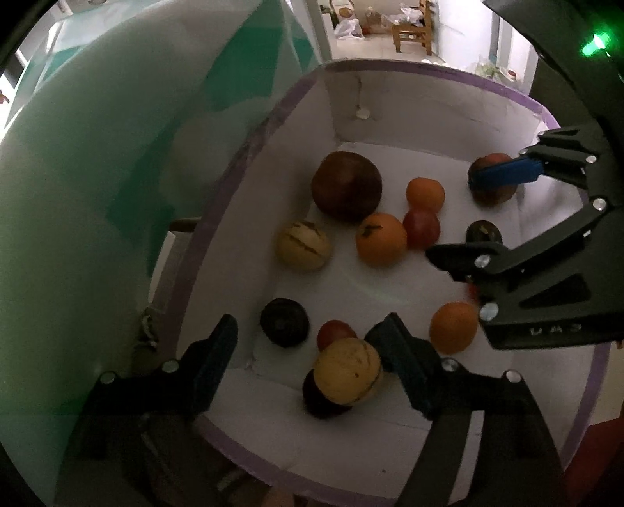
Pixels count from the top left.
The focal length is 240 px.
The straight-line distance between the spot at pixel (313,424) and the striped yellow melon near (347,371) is 5.7 centimetres.
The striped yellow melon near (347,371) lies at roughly 13.3 centimetres from the camera.
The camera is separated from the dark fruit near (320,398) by 15.2 centimetres.
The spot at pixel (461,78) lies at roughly 15.3 centimetres from the camera.
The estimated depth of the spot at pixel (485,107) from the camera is 16.3 centimetres.
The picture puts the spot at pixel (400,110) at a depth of 22.0 centimetres.
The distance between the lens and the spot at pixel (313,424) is 14.4 centimetres.
